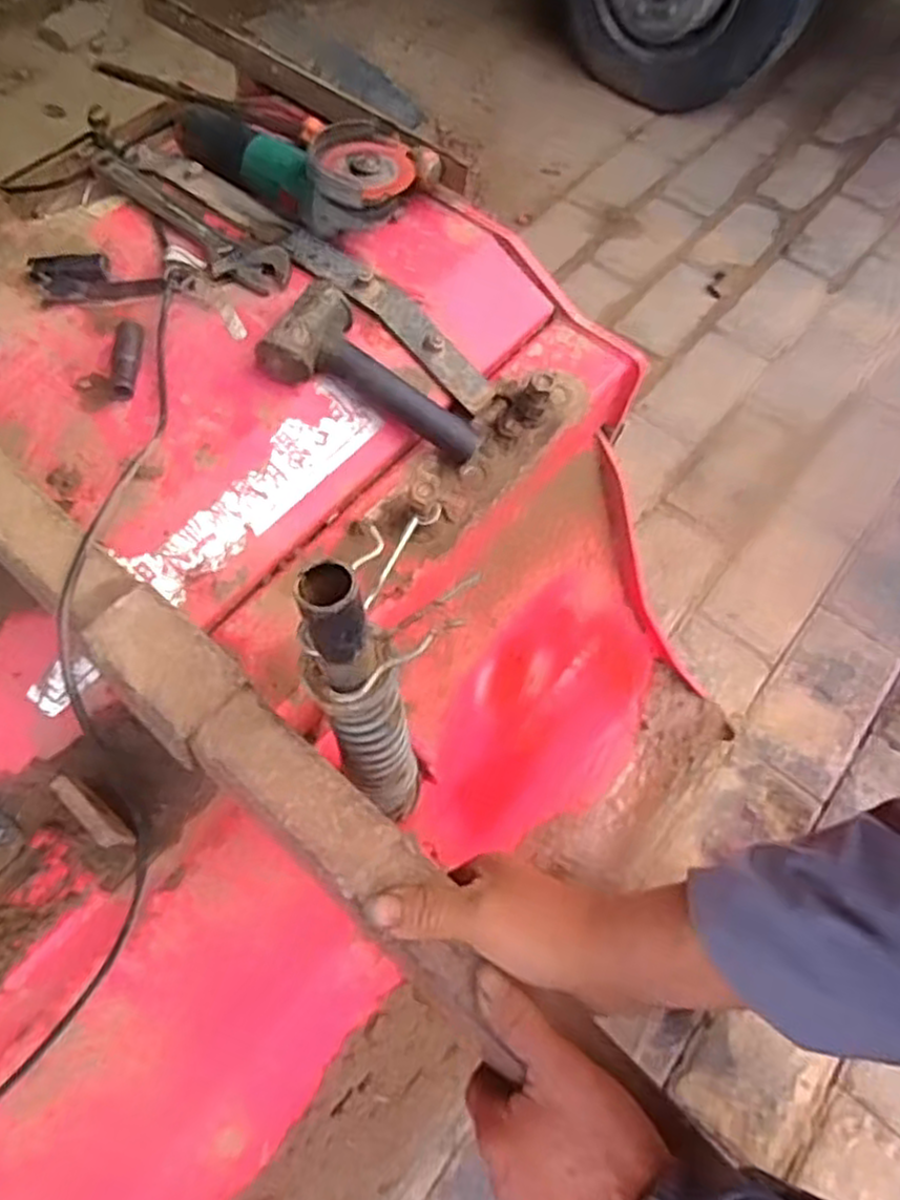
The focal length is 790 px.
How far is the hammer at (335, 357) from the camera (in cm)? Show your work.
Opposite edges: (299, 295), (467, 464)
Real span parallel to the image plane ~ 22.1 cm
Span in pixels = sqrt((467 - 299)**2 + (464 - 295)**2) = 238 px
Distance = focal length * real span / span in pixels = 790 * 22.1 / 238 = 73.4 cm
